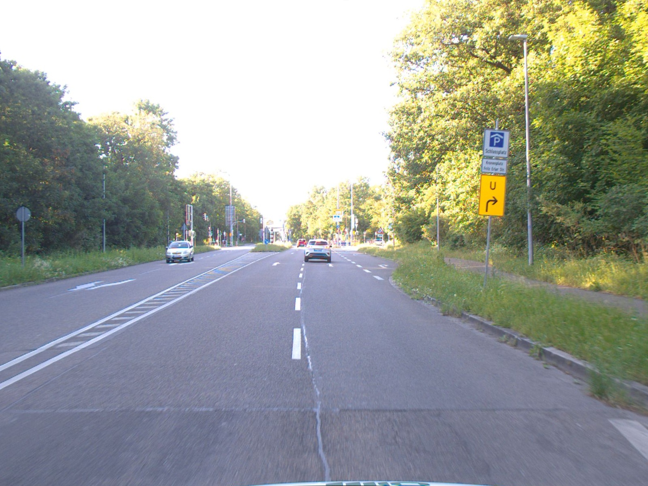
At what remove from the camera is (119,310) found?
13468 mm

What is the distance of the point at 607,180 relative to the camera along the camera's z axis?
22243mm

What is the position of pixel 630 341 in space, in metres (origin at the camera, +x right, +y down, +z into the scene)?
(3.37, 1.03, 7.10)

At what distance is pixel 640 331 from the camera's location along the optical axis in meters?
7.51

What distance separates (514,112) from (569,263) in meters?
11.0

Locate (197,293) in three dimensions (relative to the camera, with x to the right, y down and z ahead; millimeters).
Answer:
(-3461, 1309, 18004)

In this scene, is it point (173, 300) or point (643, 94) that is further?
point (643, 94)

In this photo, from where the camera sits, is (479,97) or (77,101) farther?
(77,101)

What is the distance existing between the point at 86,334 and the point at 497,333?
6676mm

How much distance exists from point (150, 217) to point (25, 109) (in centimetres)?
2566

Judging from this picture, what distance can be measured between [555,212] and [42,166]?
106 ft

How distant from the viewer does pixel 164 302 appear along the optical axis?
1527 centimetres

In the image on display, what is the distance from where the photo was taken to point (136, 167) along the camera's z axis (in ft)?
233

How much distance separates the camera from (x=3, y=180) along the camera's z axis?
39.0 meters

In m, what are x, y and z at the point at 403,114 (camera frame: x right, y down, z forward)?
(4.43, -6.84, 36.22)

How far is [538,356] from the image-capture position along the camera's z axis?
892cm

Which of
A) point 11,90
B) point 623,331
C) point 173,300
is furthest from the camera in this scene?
point 11,90

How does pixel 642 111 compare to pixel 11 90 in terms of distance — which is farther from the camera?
pixel 11 90

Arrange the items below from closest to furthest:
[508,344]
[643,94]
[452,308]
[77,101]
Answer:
[508,344] → [452,308] → [643,94] → [77,101]

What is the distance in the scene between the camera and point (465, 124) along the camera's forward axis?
31.6 metres

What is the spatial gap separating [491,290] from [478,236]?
110 feet

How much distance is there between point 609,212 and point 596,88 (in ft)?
20.9

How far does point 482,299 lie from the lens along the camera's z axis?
1297cm
